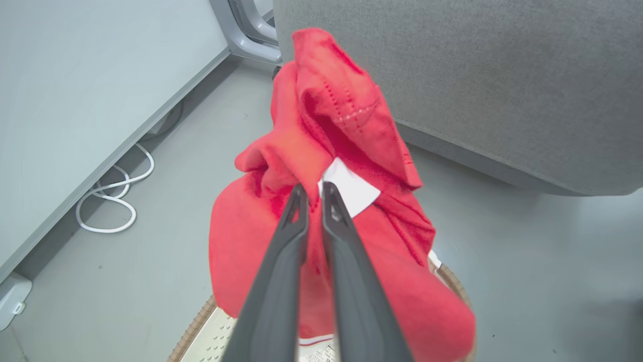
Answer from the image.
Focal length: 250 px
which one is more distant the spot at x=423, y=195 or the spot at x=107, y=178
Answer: The spot at x=107, y=178.
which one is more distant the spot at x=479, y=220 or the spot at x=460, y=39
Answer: The spot at x=479, y=220.
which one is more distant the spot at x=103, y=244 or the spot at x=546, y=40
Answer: The spot at x=103, y=244.
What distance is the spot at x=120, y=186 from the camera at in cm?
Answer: Roughly 52.8cm.
